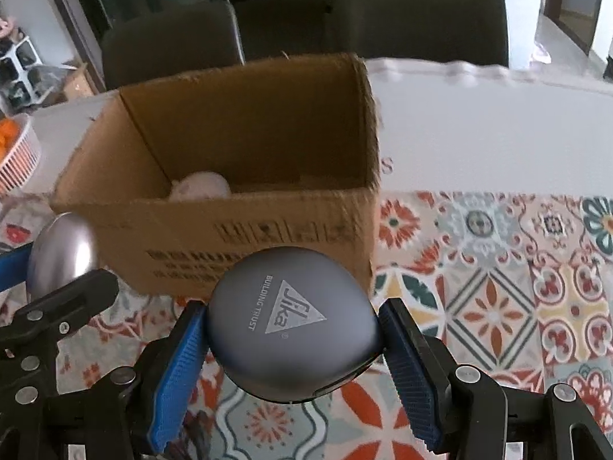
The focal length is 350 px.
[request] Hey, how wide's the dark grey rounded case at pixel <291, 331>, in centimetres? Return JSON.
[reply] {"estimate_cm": 5.1}
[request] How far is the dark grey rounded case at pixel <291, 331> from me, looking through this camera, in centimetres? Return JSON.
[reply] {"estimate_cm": 9.7}
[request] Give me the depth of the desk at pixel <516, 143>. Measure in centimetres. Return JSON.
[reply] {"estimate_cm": 37.8}
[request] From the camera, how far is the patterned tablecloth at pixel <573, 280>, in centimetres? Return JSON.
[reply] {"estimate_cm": 25.8}
